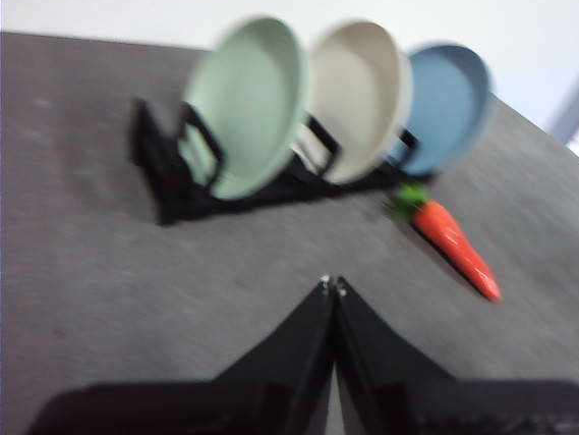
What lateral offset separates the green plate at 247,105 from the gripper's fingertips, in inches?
3.8in to the left.
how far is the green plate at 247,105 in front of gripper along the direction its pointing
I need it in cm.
41.4cm.
